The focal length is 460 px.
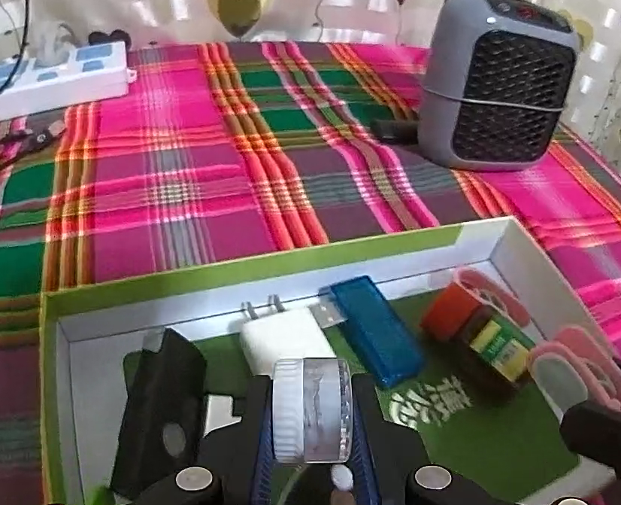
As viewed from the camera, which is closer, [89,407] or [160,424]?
[160,424]

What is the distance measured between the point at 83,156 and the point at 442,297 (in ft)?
0.809

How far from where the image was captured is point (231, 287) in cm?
19.9

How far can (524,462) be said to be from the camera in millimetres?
176

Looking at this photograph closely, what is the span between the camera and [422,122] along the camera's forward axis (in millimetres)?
311

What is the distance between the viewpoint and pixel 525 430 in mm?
188

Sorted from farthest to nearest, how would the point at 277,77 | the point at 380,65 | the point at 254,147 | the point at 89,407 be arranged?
1. the point at 380,65
2. the point at 277,77
3. the point at 254,147
4. the point at 89,407

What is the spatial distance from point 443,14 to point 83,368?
0.940 ft

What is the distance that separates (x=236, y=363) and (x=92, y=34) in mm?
388

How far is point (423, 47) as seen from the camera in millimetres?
534

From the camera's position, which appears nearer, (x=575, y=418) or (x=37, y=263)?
(x=575, y=418)

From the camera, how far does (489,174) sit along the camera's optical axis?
0.336 metres

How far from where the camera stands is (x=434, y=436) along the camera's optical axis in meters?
0.182

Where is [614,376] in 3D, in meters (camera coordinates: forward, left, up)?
(0.129, -0.104, -0.041)

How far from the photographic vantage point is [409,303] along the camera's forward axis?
23.2 cm

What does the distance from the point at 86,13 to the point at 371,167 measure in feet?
1.074

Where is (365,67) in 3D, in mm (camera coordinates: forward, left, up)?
(453, -58, 192)
